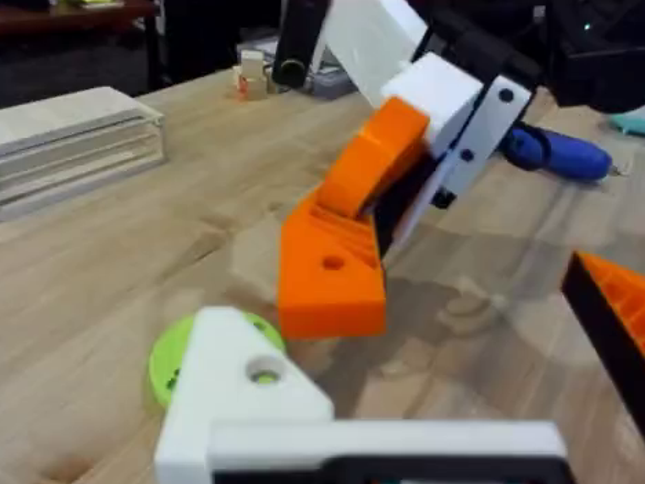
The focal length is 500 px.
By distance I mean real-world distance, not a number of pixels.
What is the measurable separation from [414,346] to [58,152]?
1.234ft

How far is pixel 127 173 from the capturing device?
527 mm

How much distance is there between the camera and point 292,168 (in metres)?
0.58

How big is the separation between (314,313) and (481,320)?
27.2 centimetres

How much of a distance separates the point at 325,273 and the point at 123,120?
0.43 m

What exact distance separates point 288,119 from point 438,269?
1.098ft

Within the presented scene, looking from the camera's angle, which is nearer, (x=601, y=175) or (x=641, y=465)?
(x=641, y=465)

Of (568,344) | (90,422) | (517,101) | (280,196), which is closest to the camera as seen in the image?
(517,101)

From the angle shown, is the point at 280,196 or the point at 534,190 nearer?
the point at 280,196

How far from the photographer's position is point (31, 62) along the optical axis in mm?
3083

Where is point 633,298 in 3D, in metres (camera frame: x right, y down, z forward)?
(0.089, 0.016, 0.142)

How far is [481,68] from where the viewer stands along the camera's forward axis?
0.797ft

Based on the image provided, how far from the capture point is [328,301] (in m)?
0.17

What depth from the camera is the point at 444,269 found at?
455 mm

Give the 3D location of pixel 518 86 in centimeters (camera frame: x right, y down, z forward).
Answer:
(9.4, -7.4, 23.8)

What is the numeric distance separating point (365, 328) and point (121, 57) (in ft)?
11.77

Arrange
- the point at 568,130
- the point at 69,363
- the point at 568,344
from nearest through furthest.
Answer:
the point at 69,363
the point at 568,344
the point at 568,130

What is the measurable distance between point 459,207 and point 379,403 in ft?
0.91

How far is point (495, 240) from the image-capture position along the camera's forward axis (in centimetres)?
49.9

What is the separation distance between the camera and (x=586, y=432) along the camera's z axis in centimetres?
33.0

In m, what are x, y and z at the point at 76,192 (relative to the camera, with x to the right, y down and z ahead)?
(-0.239, -0.048, 0.494)

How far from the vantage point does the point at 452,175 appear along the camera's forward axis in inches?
11.05

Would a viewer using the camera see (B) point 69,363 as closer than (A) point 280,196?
Yes
